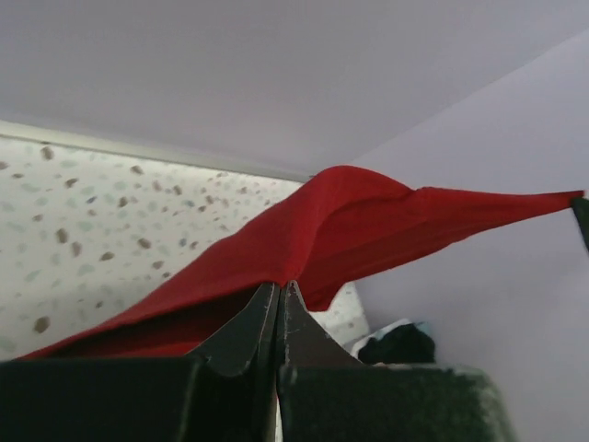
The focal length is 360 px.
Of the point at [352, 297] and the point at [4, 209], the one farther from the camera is the point at [352, 297].
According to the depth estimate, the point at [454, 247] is 36.1 inches from the camera.
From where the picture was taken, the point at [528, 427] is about 32.5 inches away.
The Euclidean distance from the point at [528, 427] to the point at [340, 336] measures 18.9 inches.
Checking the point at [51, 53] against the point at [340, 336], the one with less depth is the point at [51, 53].
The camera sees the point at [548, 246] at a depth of 31.6 inches.
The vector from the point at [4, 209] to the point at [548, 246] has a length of 38.9 inches.
